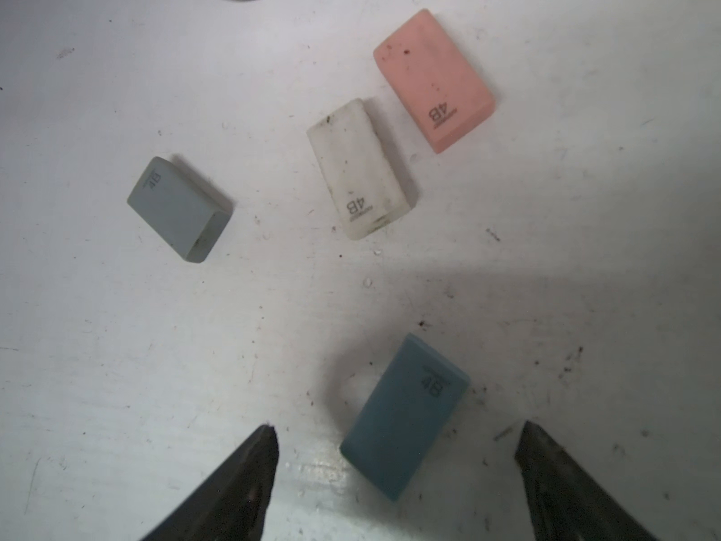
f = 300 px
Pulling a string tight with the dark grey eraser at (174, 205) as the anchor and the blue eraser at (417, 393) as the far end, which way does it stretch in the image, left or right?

right

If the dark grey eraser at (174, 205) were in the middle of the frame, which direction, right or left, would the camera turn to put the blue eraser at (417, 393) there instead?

right

